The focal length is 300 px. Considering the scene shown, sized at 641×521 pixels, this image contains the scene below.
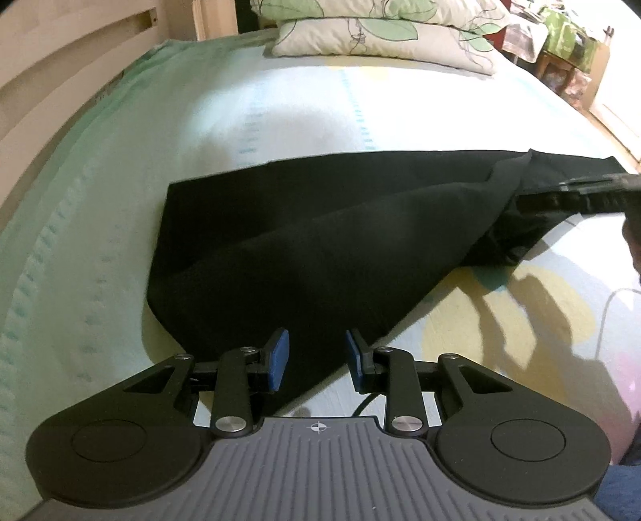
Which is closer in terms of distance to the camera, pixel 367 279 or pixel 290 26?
pixel 367 279

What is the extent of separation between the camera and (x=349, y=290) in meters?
0.202

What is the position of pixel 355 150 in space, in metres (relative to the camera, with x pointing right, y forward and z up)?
(0.040, 0.331, 0.135)

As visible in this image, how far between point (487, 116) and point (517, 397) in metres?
0.529

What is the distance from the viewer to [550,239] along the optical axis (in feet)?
0.850

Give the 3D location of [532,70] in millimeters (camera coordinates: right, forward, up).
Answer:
(1245, 1157, 1166)

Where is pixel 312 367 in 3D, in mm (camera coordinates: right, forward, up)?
(-5, 183, -61)

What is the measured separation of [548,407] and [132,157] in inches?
17.96

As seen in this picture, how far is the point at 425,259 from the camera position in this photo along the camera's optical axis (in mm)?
211

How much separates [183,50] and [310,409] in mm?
973

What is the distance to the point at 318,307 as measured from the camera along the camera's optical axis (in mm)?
197

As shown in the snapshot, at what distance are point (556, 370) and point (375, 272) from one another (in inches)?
6.89

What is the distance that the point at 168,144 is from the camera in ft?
1.131

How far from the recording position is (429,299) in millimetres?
221

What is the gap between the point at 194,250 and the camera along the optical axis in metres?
0.236

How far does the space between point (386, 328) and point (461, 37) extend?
2.458ft

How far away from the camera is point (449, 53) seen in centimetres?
55.0

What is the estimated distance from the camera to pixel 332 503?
4.0 centimetres

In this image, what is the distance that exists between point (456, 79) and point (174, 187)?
600 mm

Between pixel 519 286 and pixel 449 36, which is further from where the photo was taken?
pixel 449 36

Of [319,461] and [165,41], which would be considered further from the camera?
[165,41]

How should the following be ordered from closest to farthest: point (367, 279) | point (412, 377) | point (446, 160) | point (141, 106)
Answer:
point (412, 377), point (367, 279), point (446, 160), point (141, 106)

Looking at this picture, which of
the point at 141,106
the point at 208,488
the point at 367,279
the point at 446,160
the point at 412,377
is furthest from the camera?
the point at 141,106
